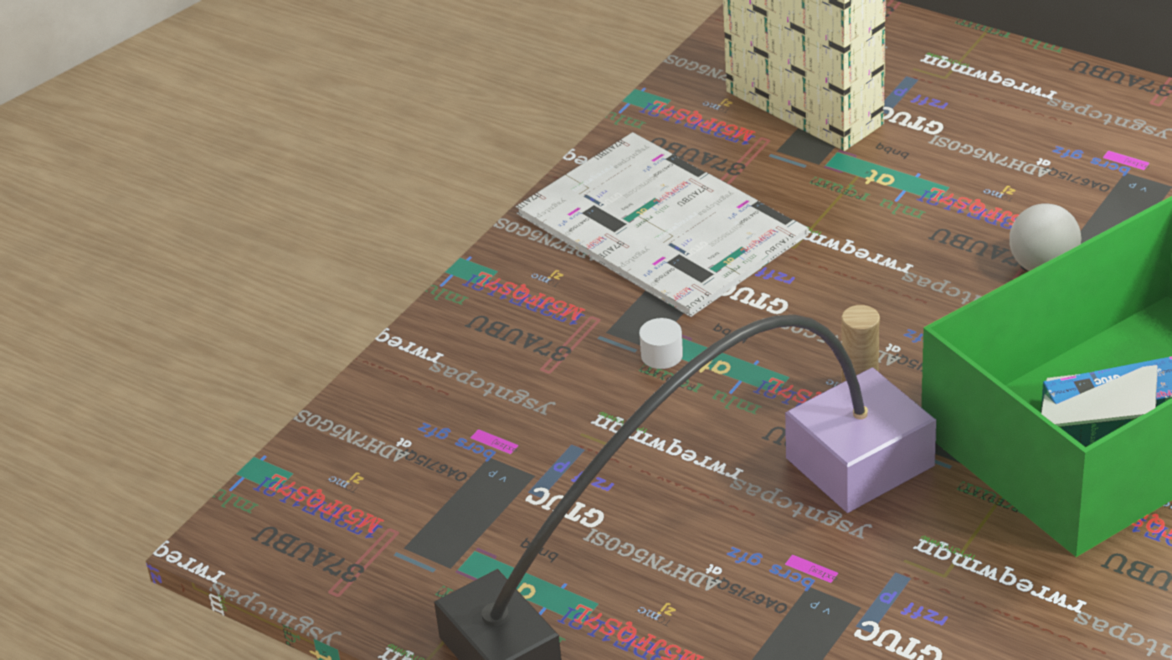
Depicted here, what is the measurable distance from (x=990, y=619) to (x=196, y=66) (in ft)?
8.613

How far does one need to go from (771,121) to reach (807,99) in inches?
2.40

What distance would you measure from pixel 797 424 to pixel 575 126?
2048 mm

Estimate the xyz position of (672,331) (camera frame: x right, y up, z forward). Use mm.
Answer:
(80, -1, 2292)

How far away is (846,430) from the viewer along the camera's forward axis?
2132mm

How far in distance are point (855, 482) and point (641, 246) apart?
40.9cm

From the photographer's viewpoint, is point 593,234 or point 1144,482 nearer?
point 1144,482

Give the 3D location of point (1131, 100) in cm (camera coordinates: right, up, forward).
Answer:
(56.4, 23.8, 256.8)

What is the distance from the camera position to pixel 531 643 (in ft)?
6.506

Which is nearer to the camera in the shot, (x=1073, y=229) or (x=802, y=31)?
(x=1073, y=229)

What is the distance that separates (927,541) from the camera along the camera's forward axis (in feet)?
6.907

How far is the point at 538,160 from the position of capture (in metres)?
4.074

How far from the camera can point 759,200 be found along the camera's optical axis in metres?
2.481

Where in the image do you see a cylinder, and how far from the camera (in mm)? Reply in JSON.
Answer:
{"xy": [861, 337], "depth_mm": 2200}

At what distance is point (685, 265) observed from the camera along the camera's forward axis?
239.5 cm

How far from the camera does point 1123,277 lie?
89.12 inches

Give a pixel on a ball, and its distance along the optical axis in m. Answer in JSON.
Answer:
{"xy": [1042, 234], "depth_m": 2.319}

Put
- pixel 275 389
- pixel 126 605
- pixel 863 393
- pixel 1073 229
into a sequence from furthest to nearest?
pixel 275 389, pixel 126 605, pixel 1073 229, pixel 863 393

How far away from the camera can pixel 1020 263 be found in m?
2.350
